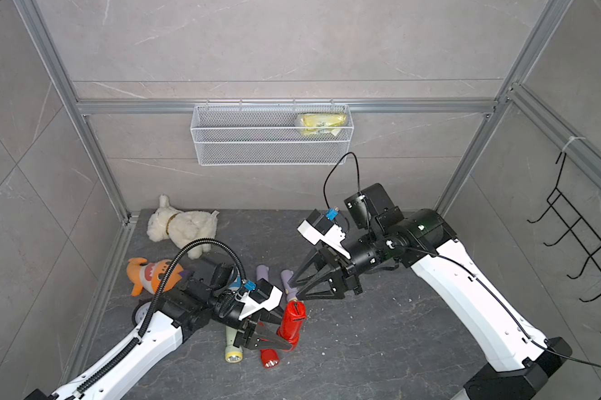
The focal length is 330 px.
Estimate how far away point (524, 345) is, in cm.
42.1
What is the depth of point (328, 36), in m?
0.809
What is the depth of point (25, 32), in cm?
77.3
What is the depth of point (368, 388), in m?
0.836
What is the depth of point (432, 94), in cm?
92.6
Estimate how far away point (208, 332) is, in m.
0.939
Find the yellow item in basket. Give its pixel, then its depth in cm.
(314, 123), 86.4 cm
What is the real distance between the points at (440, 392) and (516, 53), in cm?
88.5
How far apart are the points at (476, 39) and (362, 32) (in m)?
0.290
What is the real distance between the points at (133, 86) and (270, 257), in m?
0.645
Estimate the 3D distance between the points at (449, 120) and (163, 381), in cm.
110.0
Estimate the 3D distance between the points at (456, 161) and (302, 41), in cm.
65.8
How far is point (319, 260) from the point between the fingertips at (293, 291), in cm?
7.2
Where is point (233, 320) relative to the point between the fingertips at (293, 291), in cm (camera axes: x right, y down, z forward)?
-10.7, 6.0, 3.9
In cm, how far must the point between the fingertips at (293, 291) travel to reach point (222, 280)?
13.2
